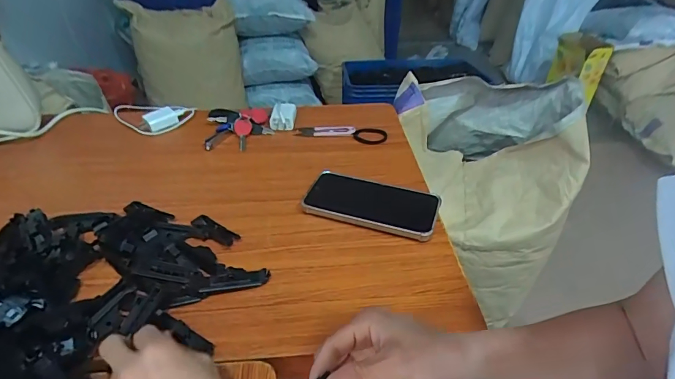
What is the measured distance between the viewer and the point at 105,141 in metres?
0.65

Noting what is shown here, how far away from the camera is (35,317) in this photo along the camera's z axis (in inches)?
12.90

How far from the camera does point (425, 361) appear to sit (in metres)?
0.28

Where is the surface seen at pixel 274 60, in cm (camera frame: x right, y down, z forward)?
(-30.9, -63.4, 197.3)

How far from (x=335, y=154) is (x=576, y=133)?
0.41 metres

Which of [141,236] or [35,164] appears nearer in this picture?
[141,236]

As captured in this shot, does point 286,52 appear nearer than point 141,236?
No

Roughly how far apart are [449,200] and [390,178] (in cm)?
23.9

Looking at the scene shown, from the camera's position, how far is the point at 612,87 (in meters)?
1.70

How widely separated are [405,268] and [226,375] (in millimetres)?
210

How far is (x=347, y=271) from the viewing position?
0.44 m

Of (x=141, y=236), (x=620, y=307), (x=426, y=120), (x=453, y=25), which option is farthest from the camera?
(x=453, y=25)

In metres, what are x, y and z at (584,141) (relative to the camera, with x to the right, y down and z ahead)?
(0.414, -0.080, 0.672)

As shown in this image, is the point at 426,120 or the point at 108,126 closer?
the point at 108,126

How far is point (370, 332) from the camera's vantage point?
11.96 inches

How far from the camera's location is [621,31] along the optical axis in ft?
5.37

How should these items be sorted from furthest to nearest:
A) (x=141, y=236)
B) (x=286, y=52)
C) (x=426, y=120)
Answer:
(x=286, y=52), (x=426, y=120), (x=141, y=236)

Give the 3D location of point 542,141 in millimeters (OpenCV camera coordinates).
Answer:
(372, -87, 729)

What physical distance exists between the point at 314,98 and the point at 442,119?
4.298ft

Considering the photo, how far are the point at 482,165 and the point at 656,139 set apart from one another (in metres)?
1.27

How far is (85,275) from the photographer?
17.09 inches

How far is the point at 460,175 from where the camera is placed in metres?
0.81

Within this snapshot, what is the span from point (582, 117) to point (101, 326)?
73.9cm
